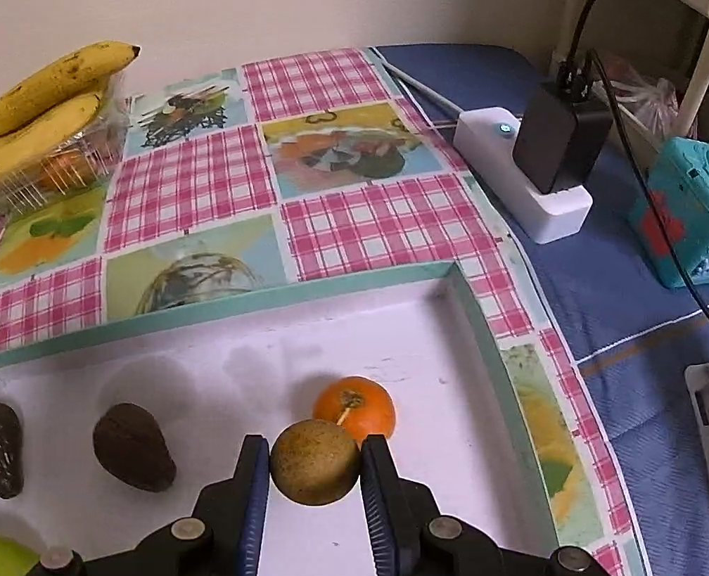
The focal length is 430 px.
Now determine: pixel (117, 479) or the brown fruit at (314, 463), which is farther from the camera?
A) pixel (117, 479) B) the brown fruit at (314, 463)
A)
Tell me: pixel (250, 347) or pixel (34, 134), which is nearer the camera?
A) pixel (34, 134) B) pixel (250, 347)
B)
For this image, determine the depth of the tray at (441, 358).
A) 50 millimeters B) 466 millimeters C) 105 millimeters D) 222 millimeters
D)
